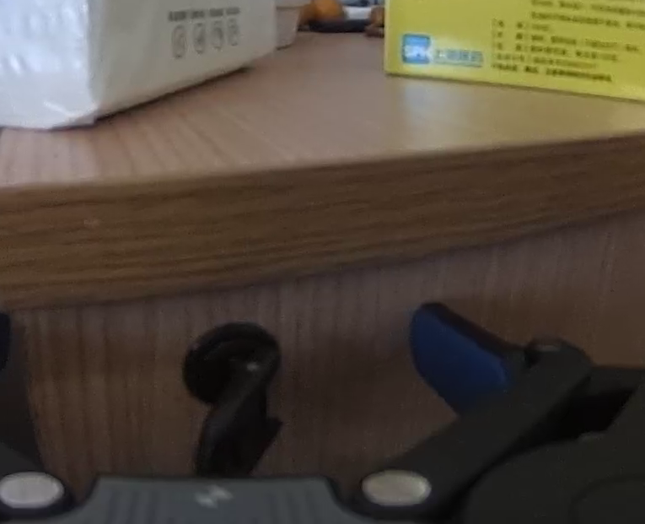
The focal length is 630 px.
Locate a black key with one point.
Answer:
(233, 385)

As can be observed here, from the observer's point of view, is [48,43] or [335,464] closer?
[48,43]

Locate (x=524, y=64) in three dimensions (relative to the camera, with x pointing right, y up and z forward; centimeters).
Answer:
(7.5, 6.7, 20.9)

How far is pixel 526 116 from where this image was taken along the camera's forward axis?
16.6cm

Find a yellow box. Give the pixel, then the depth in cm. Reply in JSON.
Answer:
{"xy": [586, 26], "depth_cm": 19.5}

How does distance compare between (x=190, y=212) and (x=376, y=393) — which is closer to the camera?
(x=190, y=212)

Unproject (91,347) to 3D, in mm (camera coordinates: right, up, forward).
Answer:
(-47, -19, 122)

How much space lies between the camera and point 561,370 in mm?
93

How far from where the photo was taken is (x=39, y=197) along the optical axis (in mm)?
100

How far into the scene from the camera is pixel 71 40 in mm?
124

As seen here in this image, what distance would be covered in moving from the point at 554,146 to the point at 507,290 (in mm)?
42

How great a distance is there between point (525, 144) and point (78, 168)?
9.9 centimetres

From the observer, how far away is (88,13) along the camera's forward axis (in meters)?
0.12

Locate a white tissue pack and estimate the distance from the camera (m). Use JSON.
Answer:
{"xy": [72, 13], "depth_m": 0.122}

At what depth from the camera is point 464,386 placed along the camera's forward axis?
11.8 cm

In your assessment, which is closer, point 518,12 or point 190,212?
point 190,212

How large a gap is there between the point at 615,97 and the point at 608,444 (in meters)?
0.17

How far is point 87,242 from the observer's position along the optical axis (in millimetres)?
106

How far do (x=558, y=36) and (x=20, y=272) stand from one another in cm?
18.7

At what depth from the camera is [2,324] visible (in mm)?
125
